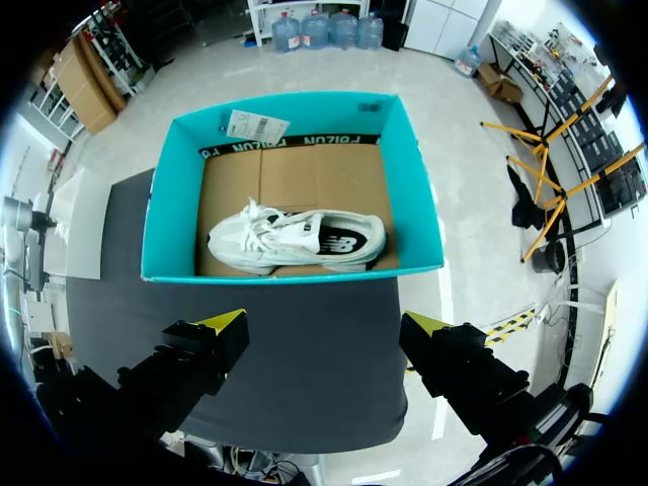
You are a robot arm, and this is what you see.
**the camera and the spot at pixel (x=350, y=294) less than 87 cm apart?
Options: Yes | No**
Yes

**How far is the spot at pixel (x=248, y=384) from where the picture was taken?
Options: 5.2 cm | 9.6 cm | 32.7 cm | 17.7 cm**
32.7 cm

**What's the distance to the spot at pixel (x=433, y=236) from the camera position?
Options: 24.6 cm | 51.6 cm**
24.6 cm

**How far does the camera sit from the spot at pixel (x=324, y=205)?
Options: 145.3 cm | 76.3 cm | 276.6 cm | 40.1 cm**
40.1 cm

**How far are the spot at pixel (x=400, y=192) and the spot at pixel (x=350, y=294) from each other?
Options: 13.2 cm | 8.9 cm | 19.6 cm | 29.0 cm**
19.6 cm

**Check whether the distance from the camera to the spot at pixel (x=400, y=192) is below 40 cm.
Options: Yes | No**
Yes

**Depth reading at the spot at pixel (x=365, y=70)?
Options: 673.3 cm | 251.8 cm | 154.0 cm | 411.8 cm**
154.0 cm

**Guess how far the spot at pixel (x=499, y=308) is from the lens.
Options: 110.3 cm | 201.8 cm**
110.3 cm

